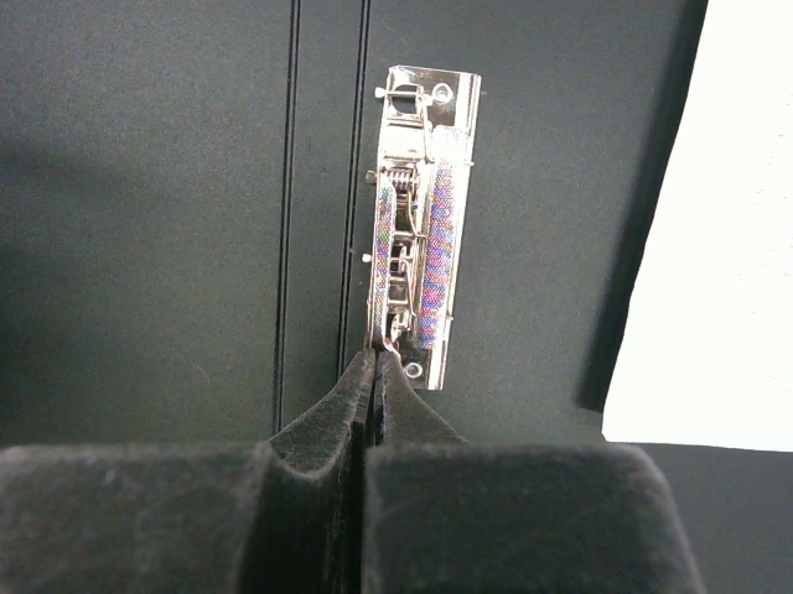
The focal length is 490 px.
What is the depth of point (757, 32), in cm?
15.0
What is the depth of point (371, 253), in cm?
15.3
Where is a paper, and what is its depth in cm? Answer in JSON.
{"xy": [703, 374], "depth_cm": 17.4}
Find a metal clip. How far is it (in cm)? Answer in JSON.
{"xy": [425, 151], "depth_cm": 14.1}
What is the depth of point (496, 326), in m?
0.162
